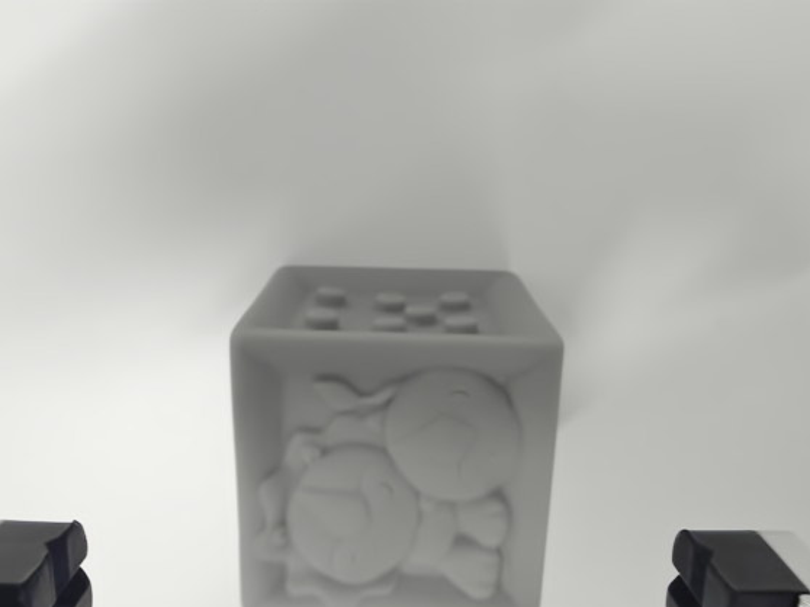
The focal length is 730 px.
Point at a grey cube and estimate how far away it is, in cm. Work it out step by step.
Position in the image: (398, 391)
Edge pixels: (236, 440), (554, 448)
Apparent span = sqrt((554 - 236)^2 + (448 - 440)^2) = 318 px
Actual span: about 5.4 cm
Distance from the camera = focal length * actual span / apparent span = 730 * 5.4 / 318 = 12.4 cm
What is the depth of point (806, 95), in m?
0.155
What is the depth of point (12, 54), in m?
0.155
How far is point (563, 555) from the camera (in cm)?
19.0
